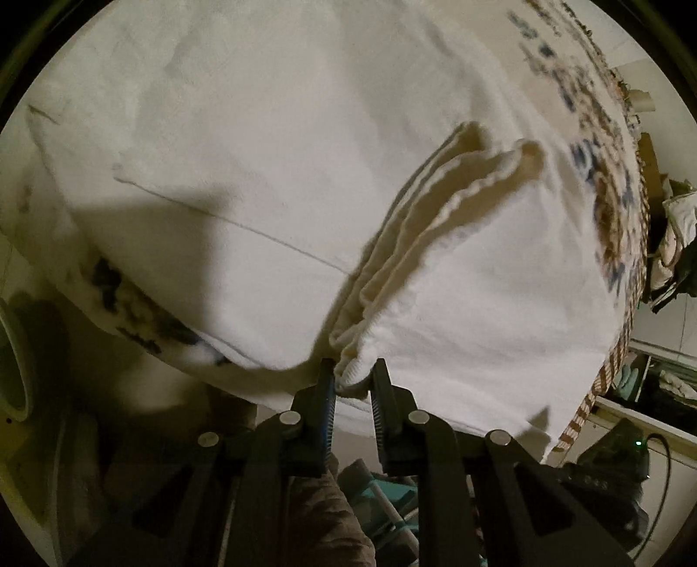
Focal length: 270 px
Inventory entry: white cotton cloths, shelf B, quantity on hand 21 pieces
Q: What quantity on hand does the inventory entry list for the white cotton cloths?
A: 21 pieces
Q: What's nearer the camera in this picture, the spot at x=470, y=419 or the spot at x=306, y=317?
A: spot at x=306, y=317
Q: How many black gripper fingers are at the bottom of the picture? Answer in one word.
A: Two
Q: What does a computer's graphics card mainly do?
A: It processes and produces the images that are shown on the screen.
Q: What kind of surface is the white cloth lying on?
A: It is lying on a pale padded-looking surface covered with a floral-patterned fabric.
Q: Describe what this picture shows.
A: A black two-fingered gripper is holding a bunched-up part of a white cloth that is spread over a floral-patterned cover, with a cluttered room around it.
